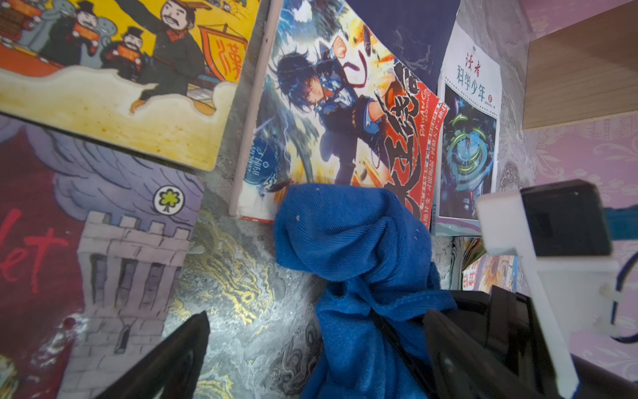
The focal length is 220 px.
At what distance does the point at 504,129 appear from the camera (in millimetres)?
425

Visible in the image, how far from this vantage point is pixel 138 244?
0.103 meters

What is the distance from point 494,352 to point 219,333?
15.6 cm

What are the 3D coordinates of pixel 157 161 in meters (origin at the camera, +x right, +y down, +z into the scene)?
(-0.079, -0.016, 0.111)

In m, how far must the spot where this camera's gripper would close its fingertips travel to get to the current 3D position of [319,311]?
0.072

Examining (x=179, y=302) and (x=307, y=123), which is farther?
(x=307, y=123)

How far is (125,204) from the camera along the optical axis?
100 millimetres

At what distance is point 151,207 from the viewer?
105mm

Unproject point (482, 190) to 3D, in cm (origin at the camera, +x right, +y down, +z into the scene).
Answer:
(25.8, -0.8, 34.8)

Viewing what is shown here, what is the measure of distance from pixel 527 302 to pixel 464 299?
0.041m

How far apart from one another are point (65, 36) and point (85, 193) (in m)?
0.060

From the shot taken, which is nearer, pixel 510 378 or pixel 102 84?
pixel 510 378

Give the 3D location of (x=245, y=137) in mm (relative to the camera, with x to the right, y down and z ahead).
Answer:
(-42, -33, 134)

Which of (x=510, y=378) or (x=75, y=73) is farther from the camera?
(x=75, y=73)

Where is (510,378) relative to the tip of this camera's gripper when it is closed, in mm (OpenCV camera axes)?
(52, -5, -35)

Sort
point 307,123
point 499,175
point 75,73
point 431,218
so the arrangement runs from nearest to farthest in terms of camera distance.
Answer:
point 75,73
point 307,123
point 431,218
point 499,175

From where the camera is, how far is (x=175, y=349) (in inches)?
2.95

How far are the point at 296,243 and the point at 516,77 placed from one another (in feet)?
1.956

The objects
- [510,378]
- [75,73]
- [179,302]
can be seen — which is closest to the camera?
[510,378]

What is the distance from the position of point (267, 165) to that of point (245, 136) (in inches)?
0.81

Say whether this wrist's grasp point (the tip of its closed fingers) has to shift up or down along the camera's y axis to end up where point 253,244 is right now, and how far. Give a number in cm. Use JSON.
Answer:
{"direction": "up", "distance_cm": 2.1}

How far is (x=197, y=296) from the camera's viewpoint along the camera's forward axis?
12.8 centimetres

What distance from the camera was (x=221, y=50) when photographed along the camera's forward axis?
0.398 ft

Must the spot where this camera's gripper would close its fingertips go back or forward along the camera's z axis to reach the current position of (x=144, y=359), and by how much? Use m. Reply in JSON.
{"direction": "back", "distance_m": 0.026}

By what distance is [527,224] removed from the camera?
0.117 meters

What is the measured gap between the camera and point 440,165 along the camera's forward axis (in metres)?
0.271

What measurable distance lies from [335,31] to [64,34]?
139 mm
